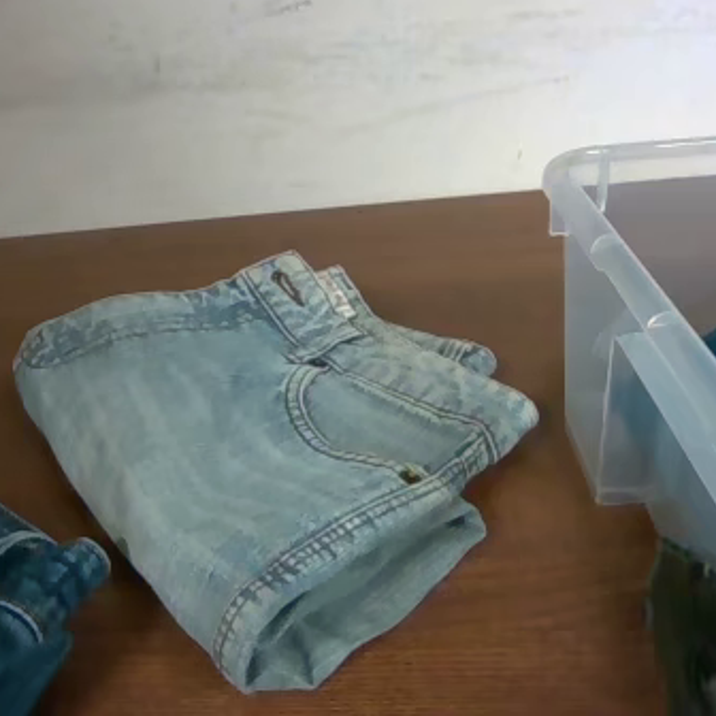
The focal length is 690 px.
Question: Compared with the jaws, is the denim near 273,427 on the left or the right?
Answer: left

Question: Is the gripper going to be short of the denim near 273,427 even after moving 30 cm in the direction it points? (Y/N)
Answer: N.

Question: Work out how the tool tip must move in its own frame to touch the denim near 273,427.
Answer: Left 2.0 cm, down 11.5 cm, forward 21.0 cm.

